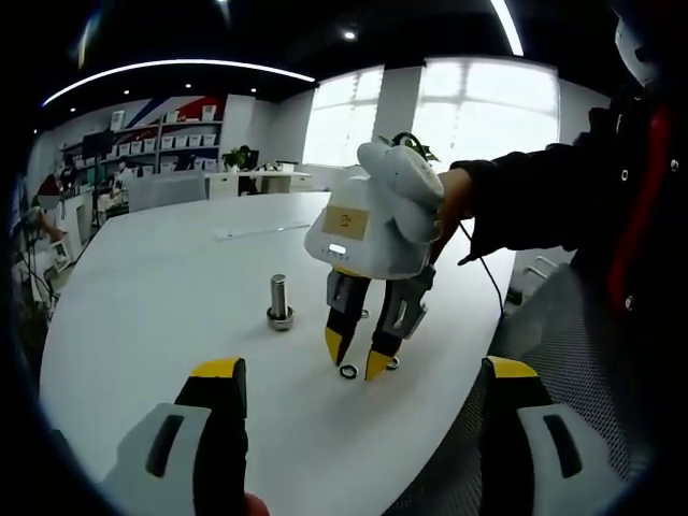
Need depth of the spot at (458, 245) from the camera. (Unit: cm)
76.4
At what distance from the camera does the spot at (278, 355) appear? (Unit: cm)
22.7
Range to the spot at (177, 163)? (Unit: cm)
279.0
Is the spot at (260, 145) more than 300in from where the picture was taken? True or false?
False
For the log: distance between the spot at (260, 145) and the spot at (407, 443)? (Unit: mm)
5881
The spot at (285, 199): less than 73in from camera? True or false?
True
